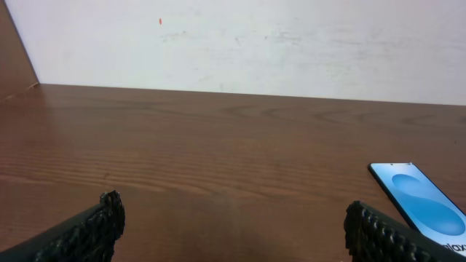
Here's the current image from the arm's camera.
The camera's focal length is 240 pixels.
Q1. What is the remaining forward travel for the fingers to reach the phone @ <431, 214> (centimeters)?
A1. Roughly 14.5 centimeters ahead of the tips.

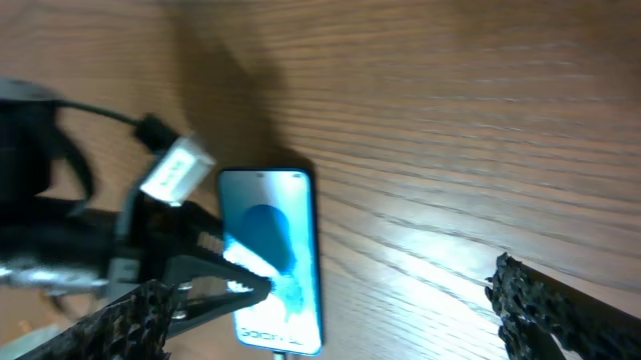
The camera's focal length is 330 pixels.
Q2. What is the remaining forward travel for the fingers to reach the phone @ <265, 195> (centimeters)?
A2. Roughly 14.3 centimeters ahead of the tips.

